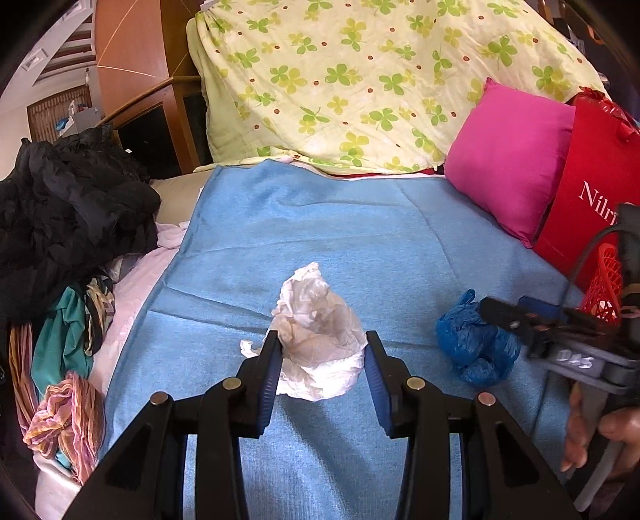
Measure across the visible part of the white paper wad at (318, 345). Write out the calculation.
Actual span ≈ 7.1 cm
Edge pixels: (308, 264), (325, 398)
Apparent span = sqrt((325 - 308)^2 + (398 - 264)^2) = 135 px
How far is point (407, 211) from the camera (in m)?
0.467
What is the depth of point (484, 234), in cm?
39.5
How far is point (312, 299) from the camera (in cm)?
12.2
